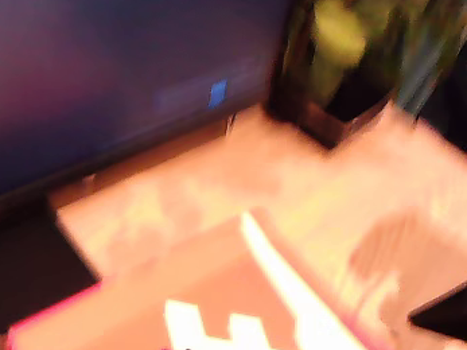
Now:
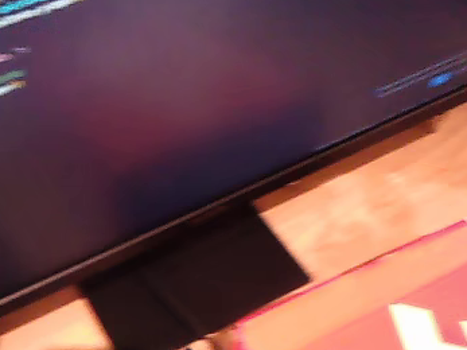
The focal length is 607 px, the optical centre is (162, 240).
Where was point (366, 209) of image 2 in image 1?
[159, 208]
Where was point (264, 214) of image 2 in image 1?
[56, 213]
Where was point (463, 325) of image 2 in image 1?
[226, 318]
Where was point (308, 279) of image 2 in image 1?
[97, 278]
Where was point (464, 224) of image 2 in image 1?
[235, 220]
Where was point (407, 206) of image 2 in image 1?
[196, 206]
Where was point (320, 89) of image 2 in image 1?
[94, 85]
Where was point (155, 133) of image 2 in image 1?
out of view
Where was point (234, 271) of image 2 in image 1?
[23, 271]
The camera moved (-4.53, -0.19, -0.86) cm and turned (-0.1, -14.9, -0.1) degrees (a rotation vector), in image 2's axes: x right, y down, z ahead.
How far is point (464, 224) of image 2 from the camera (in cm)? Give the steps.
Match in image 1: (235, 220)
Lens distortion: small
Corrected for the turn = (235, 220) rotated by (0.1, 14.9, 0.1) degrees = (404, 218)
Disparity in x = 404 - 464 = -60 px
Pixels from centre = 404 - 162 = 242 px
Depth = (focal length * move right - pixels from centre * move ahead) / disparity = (607 * (-4.53) - 242 * (-0.86)) / (-60) = (-2749.71 - (-208.12)) / (-60) = -2541.59 / (-60) = 42.4 cm
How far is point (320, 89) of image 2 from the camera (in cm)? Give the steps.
Match in image 1: (94, 85)
Lens distortion: small
Corrected for the turn = (94, 85) rotated by (0.1, 14.9, 0.1) degrees = (253, 83)
Disparity in x = 253 - 320 = -67 px
Pixels from centre = 253 - 162 = 91 px
Depth = (focal length * move right - pixels from centre * move ahead) / disparity = (607 * (-4.53) - 91 * (-0.86)) / (-67) = (-2749.71 - (-78.26)) / (-67) = -2671.45 / (-67) = 39.9 cm
